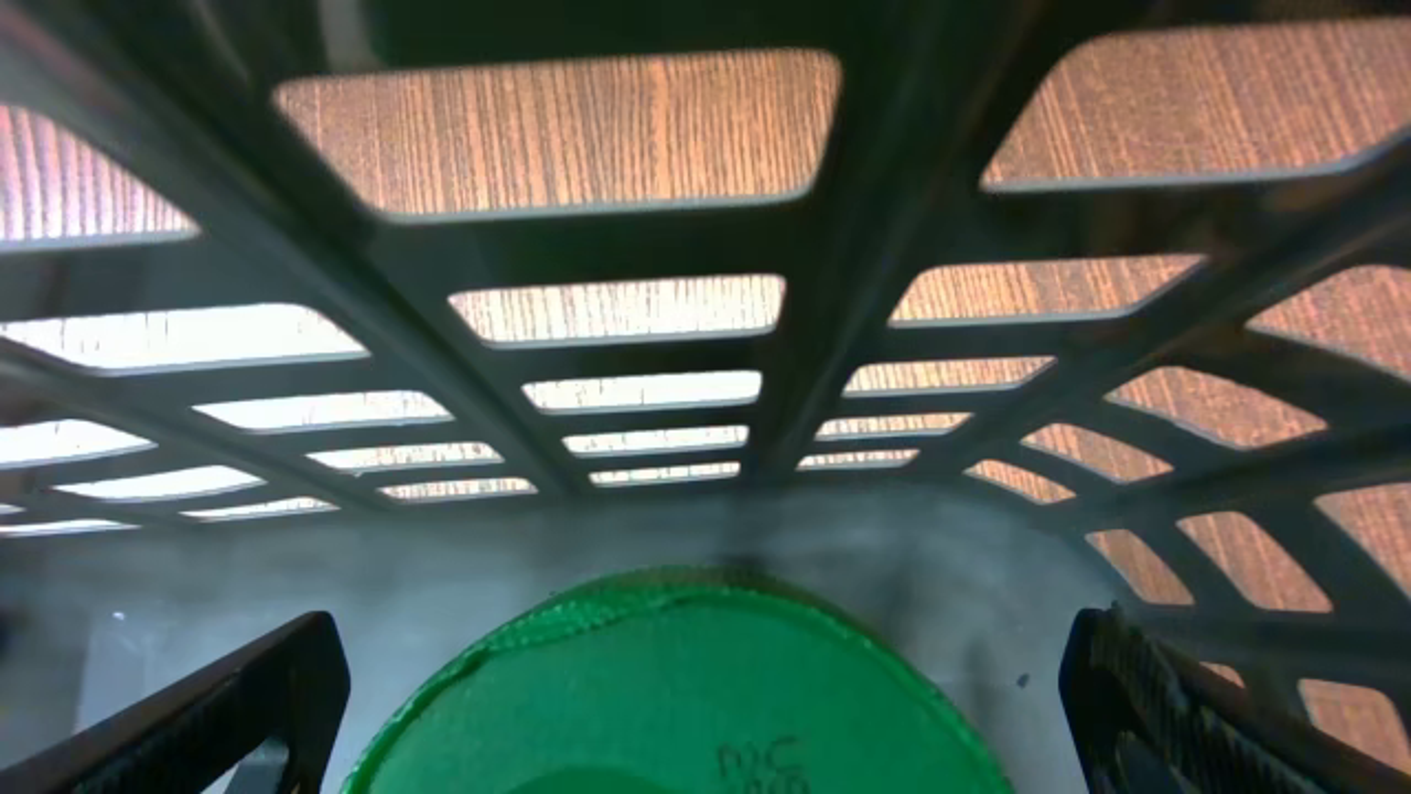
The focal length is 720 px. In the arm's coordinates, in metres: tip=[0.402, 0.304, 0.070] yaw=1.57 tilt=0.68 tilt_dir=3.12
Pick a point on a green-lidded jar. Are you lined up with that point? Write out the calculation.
Green-lidded jar: pixel (684, 680)
Spot straight below the gripper: (698, 652)
Offset right in the image ≈ -0.002 m
Offset up in the image ≈ 0.001 m
Image right, in the arm's axes = (cos(yaw), sin(yaw)) = (cos(1.57), sin(1.57)) = (0.001, 1.000)
Image up, in the arm's axes = (-sin(yaw), cos(yaw)) = (-1.000, 0.001)
Move = offset right * image right + offset up * image up = -0.002 * (0.001, 1.000) + 0.001 * (-1.000, 0.001) = (-0.001, -0.002) m
Goal = tip + move = (0.402, 0.304) + (-0.001, -0.002) = (0.401, 0.302) m
Length of the move = sqrt((-0.001)^2 + (-0.002)^2) = 0.002 m
Lined up (within 0.02 m)? 0.002 < 0.02, so yes
